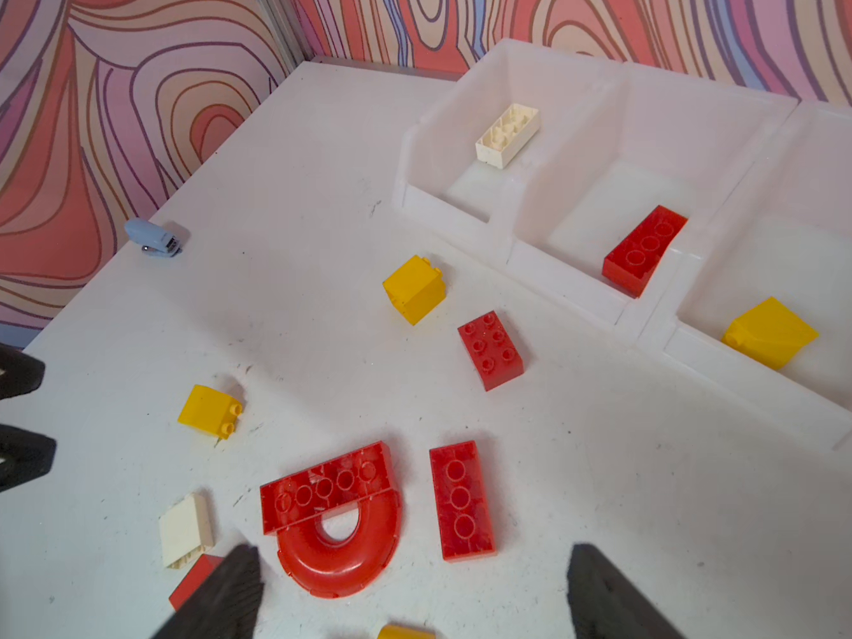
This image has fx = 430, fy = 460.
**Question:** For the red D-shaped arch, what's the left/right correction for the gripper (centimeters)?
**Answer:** 5.0 cm left to line up with the red D-shaped arch.

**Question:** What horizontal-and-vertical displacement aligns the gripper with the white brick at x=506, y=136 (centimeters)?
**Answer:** The move is 9.4 cm right and 5.4 cm up.

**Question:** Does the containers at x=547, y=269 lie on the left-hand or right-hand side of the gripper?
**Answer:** From what I can see, right.

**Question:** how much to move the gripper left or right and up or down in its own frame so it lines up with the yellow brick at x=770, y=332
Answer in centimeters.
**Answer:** In the gripper's frame, pointing the fingers straight at the yellow brick at x=770, y=332 calls for a shift of 21.7 cm right and 3.2 cm down.

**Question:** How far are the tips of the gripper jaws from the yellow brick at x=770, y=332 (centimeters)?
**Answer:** approx 27.7 cm

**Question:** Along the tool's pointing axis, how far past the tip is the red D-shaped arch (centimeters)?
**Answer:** I'd say 12.5 cm.

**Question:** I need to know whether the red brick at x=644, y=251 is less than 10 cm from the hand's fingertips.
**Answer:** nope

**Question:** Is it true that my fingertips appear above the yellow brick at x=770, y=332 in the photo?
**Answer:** Nope.

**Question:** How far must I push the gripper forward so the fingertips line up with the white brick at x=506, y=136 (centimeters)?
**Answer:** The white brick at x=506, y=136 is 40.6 cm ahead.

